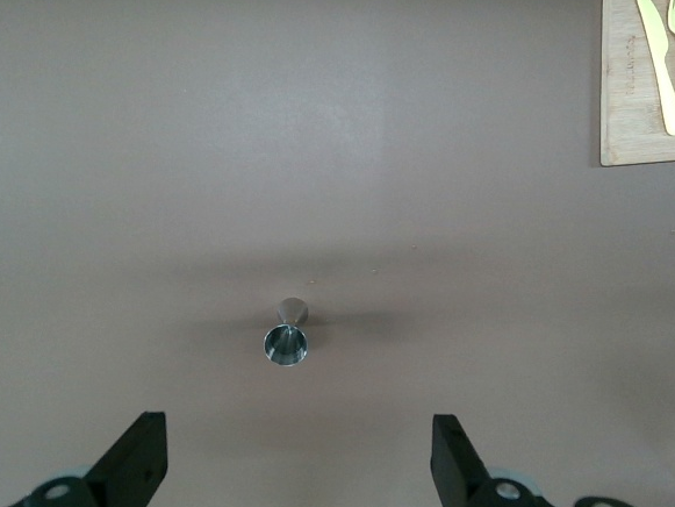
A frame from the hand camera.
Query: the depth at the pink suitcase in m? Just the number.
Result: Pink suitcase not visible.
Query: The small silver jigger is how far from the camera in m? Just the number.
Result: 0.509
